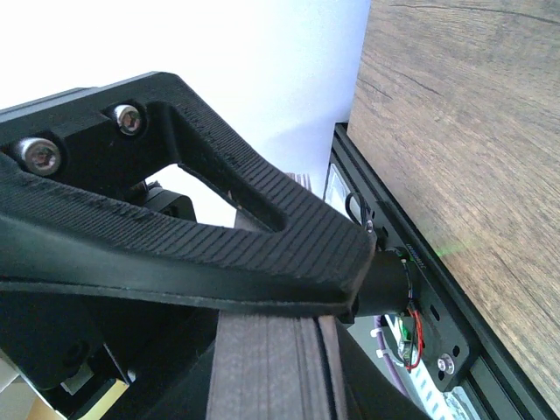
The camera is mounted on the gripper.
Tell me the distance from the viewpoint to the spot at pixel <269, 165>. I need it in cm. Around 7.8 centimeters
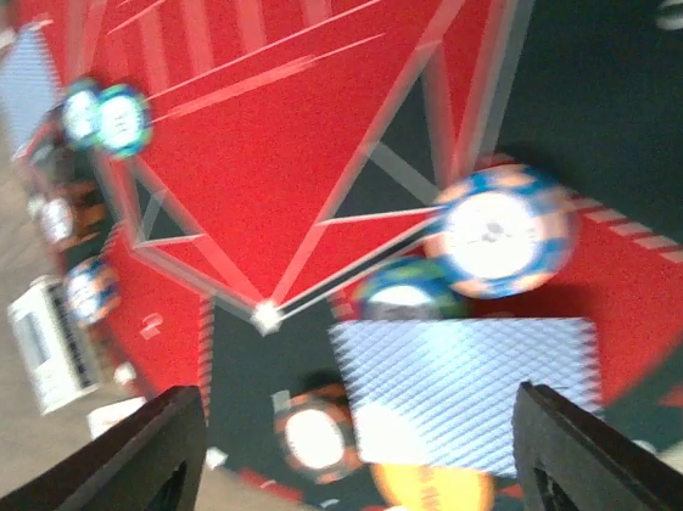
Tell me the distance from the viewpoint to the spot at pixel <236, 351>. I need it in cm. Around 25.4 centimeters
